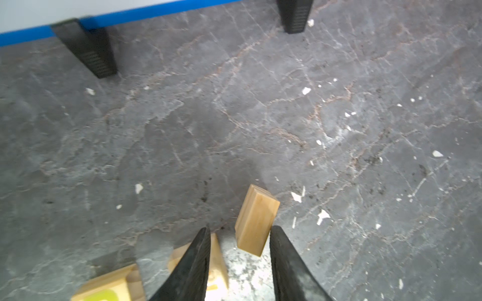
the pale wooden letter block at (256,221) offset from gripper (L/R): 0.009 meters right.
